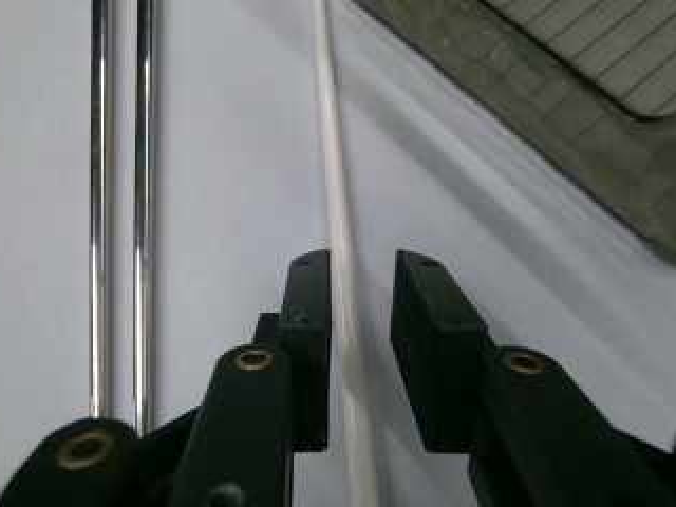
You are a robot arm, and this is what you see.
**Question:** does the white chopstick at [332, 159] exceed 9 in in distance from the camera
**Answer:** no

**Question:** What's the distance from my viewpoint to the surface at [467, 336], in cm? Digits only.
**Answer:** 7

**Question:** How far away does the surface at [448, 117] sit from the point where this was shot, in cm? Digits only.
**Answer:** 15

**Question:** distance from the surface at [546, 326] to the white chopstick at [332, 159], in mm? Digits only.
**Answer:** 78

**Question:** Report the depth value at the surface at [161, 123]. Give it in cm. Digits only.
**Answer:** 15

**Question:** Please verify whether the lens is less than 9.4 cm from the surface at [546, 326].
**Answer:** no

